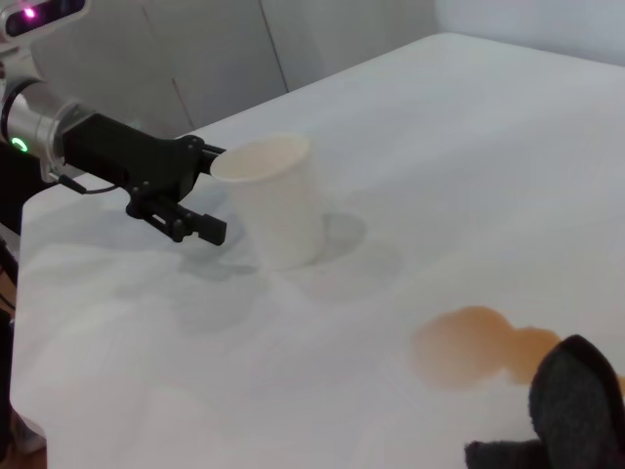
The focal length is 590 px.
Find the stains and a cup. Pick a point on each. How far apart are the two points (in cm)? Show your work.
Stains: at (474, 344), depth: about 33.0 cm
Cup: at (278, 199), depth: about 40.2 cm
Difference across the image: about 14.2 cm
Depth difference = 40.2 - 33.0 = 7.2 cm
Distance = sqrt(difference across the image^2 + depth difference^2) = sqrt(14.2^2 + 7.2^2) = 15.9 cm
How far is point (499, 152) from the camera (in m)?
0.511
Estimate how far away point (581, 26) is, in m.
0.628
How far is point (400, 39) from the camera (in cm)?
109.9
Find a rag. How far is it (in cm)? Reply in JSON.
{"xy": [577, 405], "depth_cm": 23.3}
